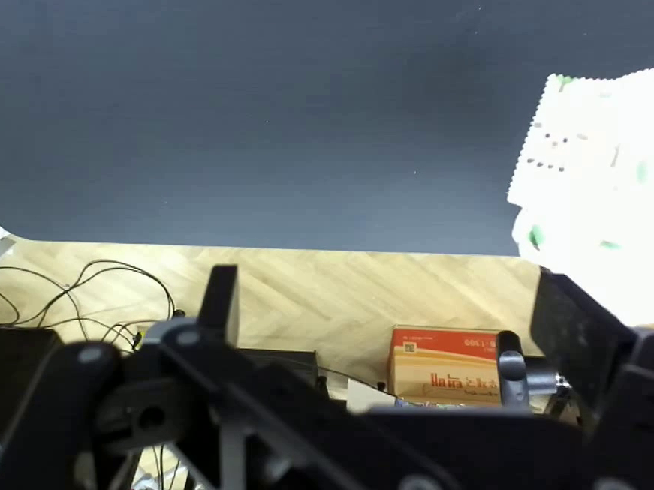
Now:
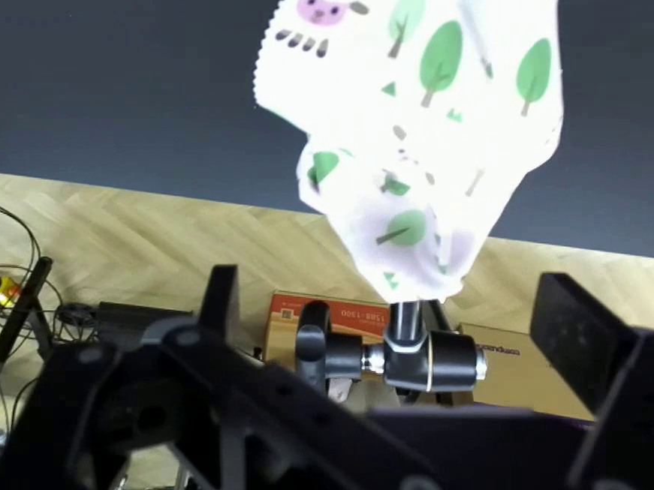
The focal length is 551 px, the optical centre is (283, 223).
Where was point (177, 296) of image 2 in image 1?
[300, 337]
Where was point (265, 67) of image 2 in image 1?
[521, 178]
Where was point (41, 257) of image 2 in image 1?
[175, 310]
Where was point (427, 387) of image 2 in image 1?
hidden
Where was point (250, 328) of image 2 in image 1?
[373, 364]
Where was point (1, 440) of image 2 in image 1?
[148, 482]
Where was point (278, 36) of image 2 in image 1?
[530, 159]
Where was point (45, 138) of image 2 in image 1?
[239, 214]
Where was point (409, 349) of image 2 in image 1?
hidden
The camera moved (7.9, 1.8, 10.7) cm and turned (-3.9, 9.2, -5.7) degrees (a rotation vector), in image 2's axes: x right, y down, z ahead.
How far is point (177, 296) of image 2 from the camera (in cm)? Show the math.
Match in image 1: (300, 337)
Lens distortion: small
With the camera's turn undone = (300, 337) rotated by (3.9, -9.2, 5.7) degrees = (202, 296)
Parallax in x = 202 − 177 = 25 px
Pixels from centre = 202 − 283 = -81 px
Depth = (focal length × move right − pixels from centre × move ahead) / parallax = (551 × 7.9 − (-81) × 10.7) / 25 = (4352.9 − (-866.7)) / 25 = 5219.6 / 25 = 208.8 cm
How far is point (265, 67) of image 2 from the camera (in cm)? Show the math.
Match in image 1: (521, 178)
Lens distortion: small
With the camera's turn undone = (521, 178) rotated by (3.9, -9.2, 5.7) degrees = (428, 162)
Parallax in x = 428 − 265 = 163 px
Pixels from centre = 428 − 283 = 145 px
Depth = (focal length × move right − pixels from centre × move ahead) / parallax = (551 × 7.9 − 145 × 10.7) / 163 = (4352.9 − 1551.5) / 163 = 2801.4 / 163 = 17.2 cm
